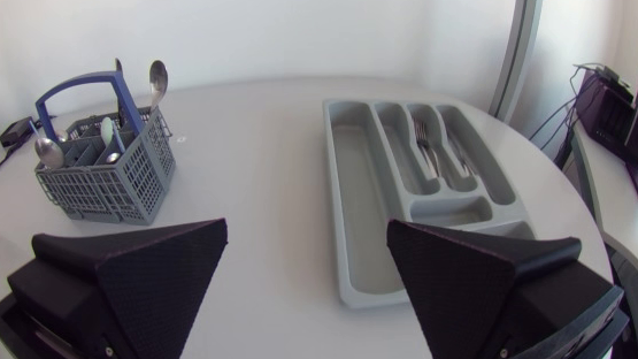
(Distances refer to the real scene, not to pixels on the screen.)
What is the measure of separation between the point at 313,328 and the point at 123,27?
84.7cm

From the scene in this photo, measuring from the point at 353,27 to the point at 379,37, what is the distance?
0.08m

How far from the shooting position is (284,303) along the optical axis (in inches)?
10.27

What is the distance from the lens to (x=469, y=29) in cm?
61.8

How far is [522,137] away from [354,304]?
0.59 meters

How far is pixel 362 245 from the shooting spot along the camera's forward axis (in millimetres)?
315

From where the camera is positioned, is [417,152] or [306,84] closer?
[417,152]

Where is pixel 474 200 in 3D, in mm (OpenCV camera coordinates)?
(214, 33, 315)

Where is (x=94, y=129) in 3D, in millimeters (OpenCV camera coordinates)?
(-404, -80, 336)

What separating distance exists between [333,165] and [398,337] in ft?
0.75

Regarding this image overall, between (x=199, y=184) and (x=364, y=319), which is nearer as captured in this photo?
(x=364, y=319)

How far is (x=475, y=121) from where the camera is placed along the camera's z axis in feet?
1.78

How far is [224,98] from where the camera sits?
0.60 meters

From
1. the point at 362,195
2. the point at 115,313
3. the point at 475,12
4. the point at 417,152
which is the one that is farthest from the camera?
the point at 475,12

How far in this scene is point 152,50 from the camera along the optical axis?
1.872 ft

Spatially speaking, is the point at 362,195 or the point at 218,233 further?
the point at 362,195

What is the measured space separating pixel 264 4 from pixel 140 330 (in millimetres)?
701

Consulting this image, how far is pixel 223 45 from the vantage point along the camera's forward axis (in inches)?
23.91

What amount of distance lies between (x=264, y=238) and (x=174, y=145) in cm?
29.6

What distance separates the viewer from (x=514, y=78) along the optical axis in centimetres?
48.4

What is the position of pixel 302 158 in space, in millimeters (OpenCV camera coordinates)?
(-27, -36, 439)

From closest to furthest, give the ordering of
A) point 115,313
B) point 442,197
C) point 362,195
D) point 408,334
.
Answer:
point 115,313 < point 408,334 < point 442,197 < point 362,195

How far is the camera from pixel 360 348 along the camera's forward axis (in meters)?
0.22
